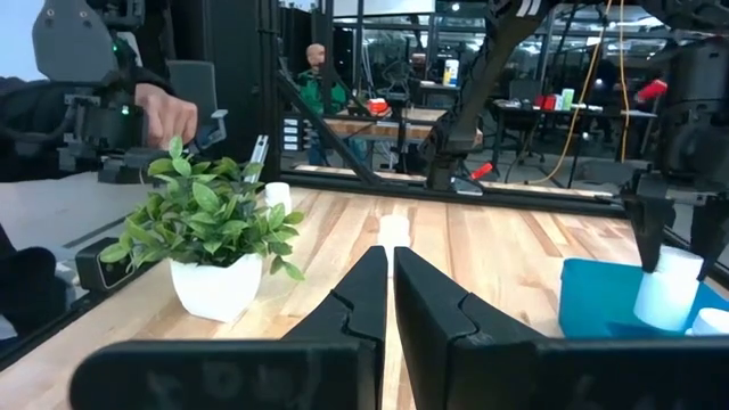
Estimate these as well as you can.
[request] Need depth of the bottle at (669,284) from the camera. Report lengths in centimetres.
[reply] Depth: 33.6 cm.
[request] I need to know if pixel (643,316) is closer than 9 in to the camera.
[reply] No.
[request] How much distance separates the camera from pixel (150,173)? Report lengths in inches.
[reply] Depth: 12.5 in.
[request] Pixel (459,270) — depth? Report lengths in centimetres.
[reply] It's roughly 49.3 cm from the lens.
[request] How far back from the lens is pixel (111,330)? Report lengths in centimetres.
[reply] Approximately 34.9 cm.
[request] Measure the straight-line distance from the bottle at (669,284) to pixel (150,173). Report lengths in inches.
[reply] My estimate is 18.7 in.
